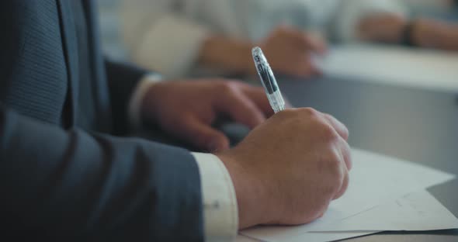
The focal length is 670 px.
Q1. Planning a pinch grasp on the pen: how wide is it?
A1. It measures about 0.012 meters.

